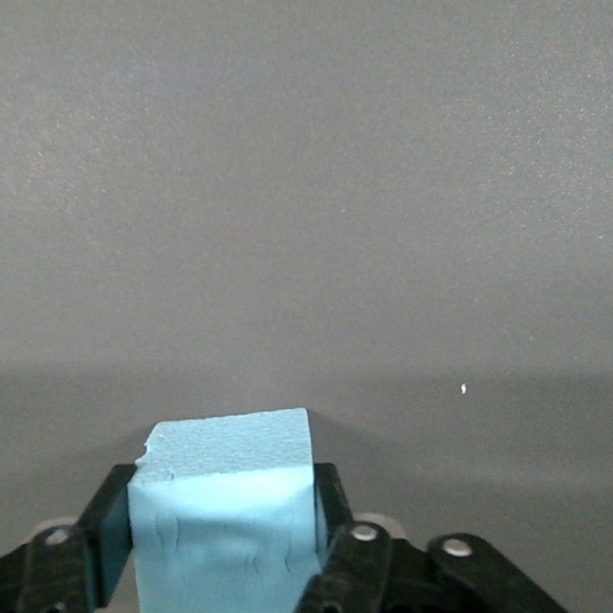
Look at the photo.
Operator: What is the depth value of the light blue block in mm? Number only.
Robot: 144
